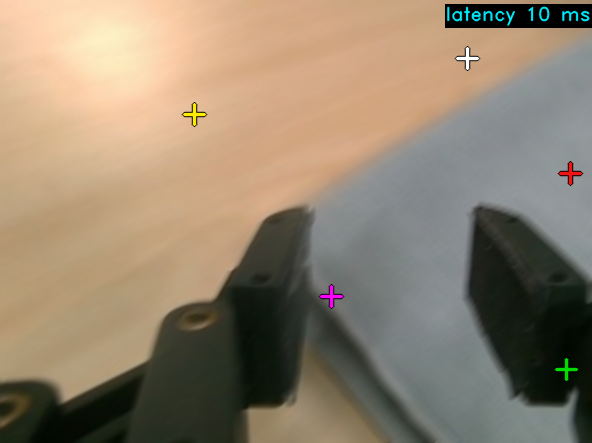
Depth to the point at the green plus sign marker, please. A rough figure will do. Maybe 70 millimetres.
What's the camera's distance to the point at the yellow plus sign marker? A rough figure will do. Around 199 millimetres.
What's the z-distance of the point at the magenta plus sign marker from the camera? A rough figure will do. Depth: 155 millimetres.
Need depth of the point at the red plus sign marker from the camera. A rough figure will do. Its depth is about 212 millimetres.
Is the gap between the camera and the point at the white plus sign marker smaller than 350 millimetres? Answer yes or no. yes
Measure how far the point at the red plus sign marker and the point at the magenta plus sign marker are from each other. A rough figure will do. The distance is about 148 millimetres.
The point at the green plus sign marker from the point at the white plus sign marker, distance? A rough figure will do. approx 242 millimetres
